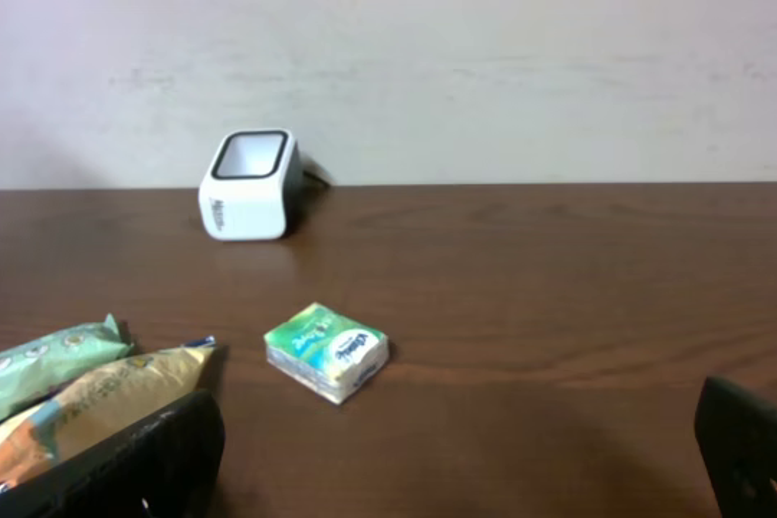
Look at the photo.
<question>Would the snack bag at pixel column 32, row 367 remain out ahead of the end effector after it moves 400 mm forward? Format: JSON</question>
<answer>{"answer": false}</answer>
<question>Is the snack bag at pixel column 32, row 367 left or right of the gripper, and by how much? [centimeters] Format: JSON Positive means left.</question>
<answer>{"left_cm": 26.6}</answer>
